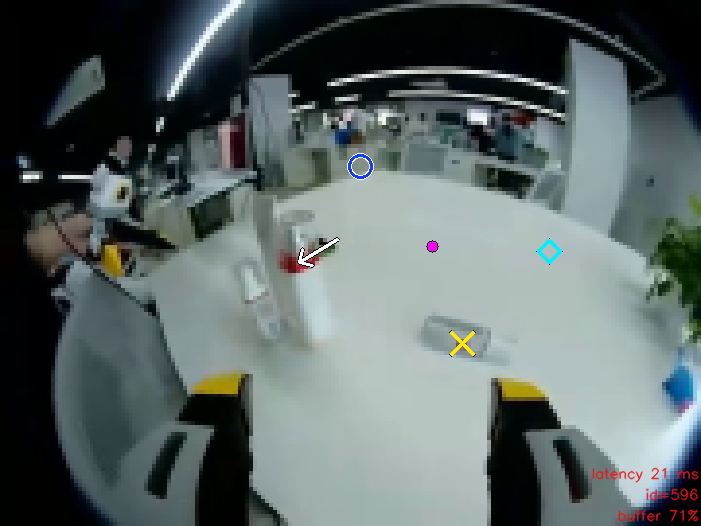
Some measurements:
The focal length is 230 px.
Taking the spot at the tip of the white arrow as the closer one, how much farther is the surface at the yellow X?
~4.1cm
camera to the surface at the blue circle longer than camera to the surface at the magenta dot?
Yes
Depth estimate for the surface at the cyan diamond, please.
~46.1cm
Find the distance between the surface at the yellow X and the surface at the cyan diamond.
~44.2cm
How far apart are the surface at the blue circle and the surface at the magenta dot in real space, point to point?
~259.3cm
